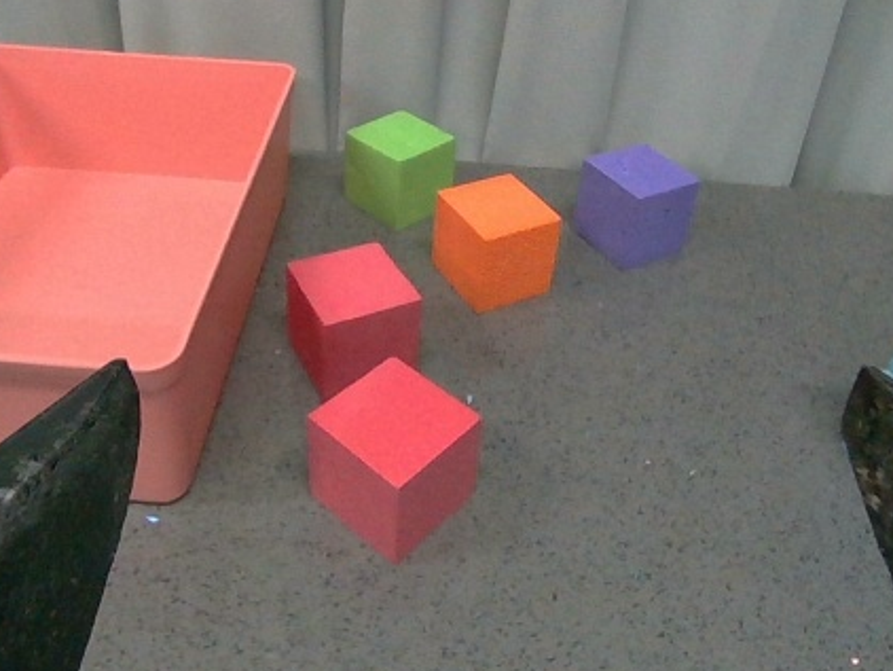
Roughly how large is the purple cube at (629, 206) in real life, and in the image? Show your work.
Real span ~ 8.0 cm
Opposite edges: (579, 198), (690, 216)
Span in pixels = sqrt((690 - 579)**2 + (216 - 198)**2) = 112 px
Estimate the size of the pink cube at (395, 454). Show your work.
Real span ~ 8.4 cm
Opposite edges: (332, 399), (458, 509)
Span in pixels = sqrt((458 - 332)**2 + (509 - 399)**2) = 167 px
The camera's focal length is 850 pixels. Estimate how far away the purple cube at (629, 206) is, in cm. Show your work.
Distance = focal length * real span / span in pixels = 850 * 8.0 / 112 = 60.7 cm
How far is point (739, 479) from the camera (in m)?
0.45
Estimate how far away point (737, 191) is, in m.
0.71
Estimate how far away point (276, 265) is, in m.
0.59
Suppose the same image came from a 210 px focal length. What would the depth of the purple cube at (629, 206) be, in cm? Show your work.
Distance = focal length * real span / span in pixels = 210 * 8.0 / 112 = 15.0 cm
